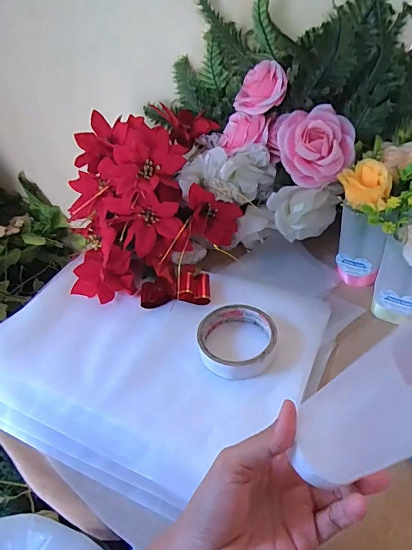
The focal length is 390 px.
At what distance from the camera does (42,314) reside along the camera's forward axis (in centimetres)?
51.0

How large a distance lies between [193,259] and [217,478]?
0.36 m

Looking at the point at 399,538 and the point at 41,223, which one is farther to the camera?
the point at 41,223

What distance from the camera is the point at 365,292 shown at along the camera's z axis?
0.50 meters

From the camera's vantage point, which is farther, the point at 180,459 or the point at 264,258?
the point at 264,258

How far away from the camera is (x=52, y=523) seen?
0.69m

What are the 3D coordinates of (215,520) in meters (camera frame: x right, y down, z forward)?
(0.006, 0.151, 0.243)

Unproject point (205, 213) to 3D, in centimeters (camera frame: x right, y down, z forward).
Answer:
(0.0, -8.6, 54.8)

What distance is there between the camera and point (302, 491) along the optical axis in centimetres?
27.4

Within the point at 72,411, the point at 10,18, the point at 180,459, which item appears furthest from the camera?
the point at 10,18

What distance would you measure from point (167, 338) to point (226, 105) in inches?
14.31

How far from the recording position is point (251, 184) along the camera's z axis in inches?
21.30

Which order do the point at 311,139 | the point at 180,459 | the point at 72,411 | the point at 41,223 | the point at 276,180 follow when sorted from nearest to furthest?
the point at 180,459, the point at 72,411, the point at 311,139, the point at 276,180, the point at 41,223

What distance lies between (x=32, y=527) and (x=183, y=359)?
492 mm

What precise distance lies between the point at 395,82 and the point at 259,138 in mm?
175

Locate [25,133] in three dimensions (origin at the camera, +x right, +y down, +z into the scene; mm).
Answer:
(-490, -383, 1071)

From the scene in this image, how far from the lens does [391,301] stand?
0.45m

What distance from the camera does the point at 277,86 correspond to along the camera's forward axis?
511mm

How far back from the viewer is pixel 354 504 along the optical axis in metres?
0.24

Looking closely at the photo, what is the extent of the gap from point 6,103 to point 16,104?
41mm

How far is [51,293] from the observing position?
21.11 inches

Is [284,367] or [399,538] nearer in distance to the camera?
[399,538]

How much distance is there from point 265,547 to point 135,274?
0.37 m
